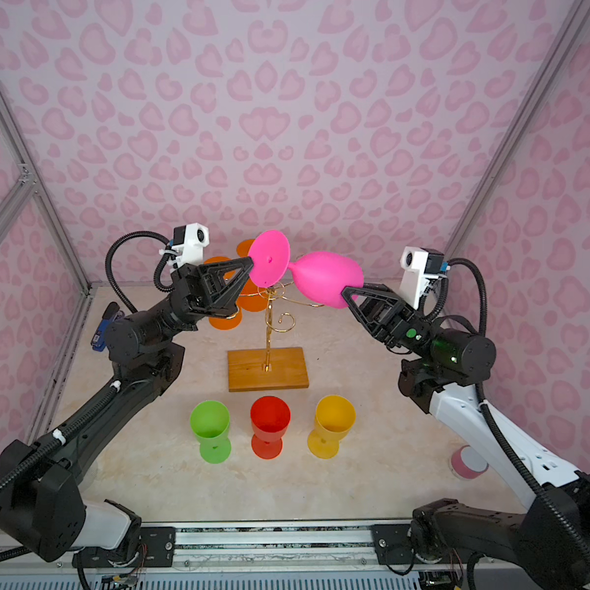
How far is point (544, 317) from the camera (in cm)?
84.3
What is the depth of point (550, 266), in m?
0.829
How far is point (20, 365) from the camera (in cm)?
93.8
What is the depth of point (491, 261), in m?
1.012
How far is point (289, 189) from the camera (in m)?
1.020
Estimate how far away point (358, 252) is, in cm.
117.8
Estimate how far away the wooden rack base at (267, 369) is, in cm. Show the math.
Opposite edges: (228, 371), (306, 367)
Physical span: about 21.5 cm
Span in the image = sqrt((306 - 228)^2 + (371 - 367)^2) = 78 px
Focal length: about 370 px
Depth = focal length * physical span / span in the image = 370 * 21.5 / 78 = 102.0 cm
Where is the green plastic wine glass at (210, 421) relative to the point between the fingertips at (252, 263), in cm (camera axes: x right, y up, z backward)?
-8.5, -30.4, -31.4
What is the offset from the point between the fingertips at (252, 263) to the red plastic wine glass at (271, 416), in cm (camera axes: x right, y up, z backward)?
4.8, -28.5, -28.5
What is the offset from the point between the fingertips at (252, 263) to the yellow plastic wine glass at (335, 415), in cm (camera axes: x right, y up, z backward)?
19.0, -29.1, -31.2
